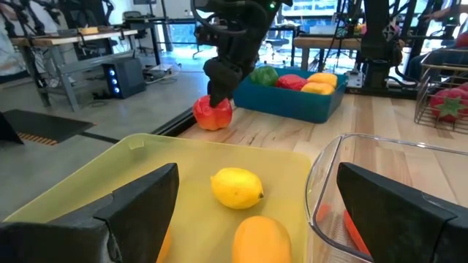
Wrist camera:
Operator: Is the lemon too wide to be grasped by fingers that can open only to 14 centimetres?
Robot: no
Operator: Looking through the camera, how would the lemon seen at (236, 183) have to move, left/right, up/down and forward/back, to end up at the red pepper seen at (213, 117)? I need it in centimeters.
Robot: left 4.4 centimetres, then up 8.9 centimetres, then forward 18.9 centimetres
